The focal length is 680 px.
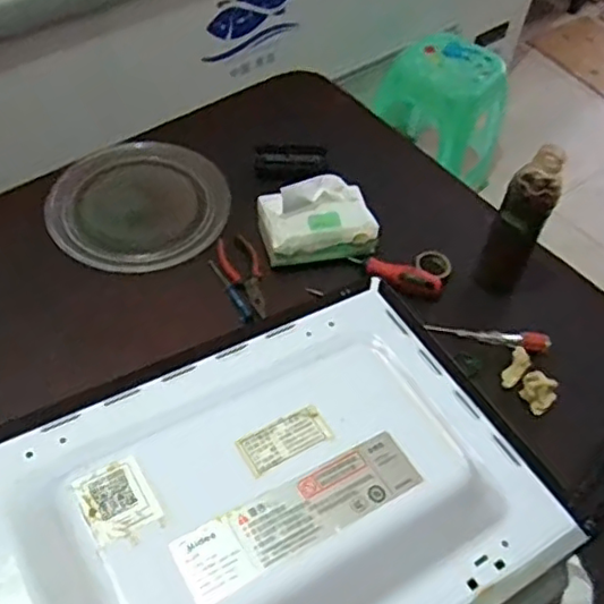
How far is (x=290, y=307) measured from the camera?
0.851 meters

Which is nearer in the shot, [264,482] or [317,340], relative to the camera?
[264,482]

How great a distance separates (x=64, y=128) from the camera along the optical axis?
1545mm

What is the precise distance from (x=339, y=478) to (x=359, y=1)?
1766mm

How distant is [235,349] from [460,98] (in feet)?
4.769

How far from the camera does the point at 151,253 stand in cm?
91.5

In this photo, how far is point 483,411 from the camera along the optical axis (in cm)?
46.3

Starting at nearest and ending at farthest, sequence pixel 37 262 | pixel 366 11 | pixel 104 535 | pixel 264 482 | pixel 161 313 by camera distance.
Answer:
pixel 104 535 → pixel 264 482 → pixel 161 313 → pixel 37 262 → pixel 366 11

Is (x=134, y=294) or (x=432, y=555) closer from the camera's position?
(x=432, y=555)

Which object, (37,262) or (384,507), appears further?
(37,262)

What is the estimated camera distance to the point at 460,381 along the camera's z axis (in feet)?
1.559

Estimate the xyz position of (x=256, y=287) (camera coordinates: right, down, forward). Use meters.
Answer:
(-0.058, -0.019, 0.868)

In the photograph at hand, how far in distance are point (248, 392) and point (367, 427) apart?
7.7 centimetres

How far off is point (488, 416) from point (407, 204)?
0.568m

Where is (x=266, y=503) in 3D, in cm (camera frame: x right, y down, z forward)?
(-1.9, 11.0, 36.7)

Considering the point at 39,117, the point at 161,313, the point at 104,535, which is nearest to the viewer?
the point at 104,535

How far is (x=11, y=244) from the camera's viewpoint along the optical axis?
3.242ft

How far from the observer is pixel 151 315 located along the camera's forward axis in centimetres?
84.7

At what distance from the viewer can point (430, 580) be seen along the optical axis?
1.214ft

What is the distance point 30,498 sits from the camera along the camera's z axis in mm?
374

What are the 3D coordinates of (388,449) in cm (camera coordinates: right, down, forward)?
(5.1, 8.7, 39.8)

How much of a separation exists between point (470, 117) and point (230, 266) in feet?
3.625

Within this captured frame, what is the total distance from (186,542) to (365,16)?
182.7 cm
